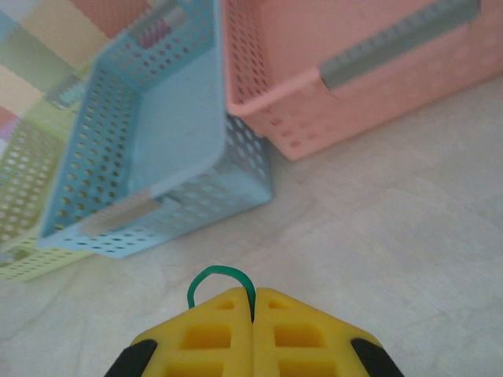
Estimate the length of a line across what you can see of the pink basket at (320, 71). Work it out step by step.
Real size ≈ 17.4 cm
Edges: (226, 79), (485, 79)
Size in pixels = 485 - 226 = 259 px
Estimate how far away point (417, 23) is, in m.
0.155
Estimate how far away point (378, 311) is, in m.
0.180
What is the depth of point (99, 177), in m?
0.350
